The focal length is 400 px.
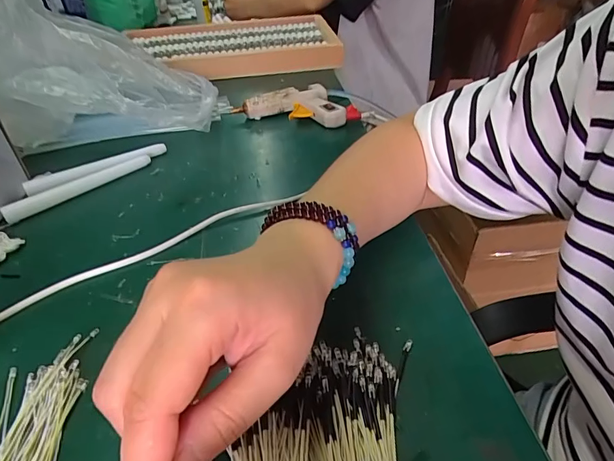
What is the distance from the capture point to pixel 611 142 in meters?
0.21

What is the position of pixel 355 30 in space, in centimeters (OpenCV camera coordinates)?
(11.6, -47.6, 94.0)

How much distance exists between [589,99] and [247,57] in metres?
0.59

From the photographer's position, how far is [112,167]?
0.44 meters

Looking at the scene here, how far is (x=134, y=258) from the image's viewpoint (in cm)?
32.7

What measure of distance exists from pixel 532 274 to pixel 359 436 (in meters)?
0.84

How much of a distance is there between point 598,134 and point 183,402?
25.0 cm

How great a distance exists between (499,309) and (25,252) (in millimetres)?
484

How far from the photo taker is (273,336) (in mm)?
152

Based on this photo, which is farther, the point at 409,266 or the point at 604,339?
the point at 409,266

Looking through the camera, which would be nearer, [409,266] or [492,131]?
[492,131]

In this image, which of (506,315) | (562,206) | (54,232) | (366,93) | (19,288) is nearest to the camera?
(562,206)

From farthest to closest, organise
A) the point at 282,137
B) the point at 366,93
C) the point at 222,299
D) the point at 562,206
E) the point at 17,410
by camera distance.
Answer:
the point at 366,93
the point at 282,137
the point at 562,206
the point at 17,410
the point at 222,299

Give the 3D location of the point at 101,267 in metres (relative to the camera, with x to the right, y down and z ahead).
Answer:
(-0.165, 0.030, 0.318)

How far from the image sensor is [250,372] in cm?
14.7

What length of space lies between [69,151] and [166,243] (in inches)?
11.15

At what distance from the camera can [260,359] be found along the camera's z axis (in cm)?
15.0

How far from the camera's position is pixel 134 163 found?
0.45 metres

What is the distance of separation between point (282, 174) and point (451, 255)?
1.803 feet

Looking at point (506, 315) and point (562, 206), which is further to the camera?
point (506, 315)

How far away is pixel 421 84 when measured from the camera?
1091mm

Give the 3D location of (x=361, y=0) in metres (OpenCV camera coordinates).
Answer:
(0.125, -0.524, 0.901)

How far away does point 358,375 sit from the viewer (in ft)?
0.72
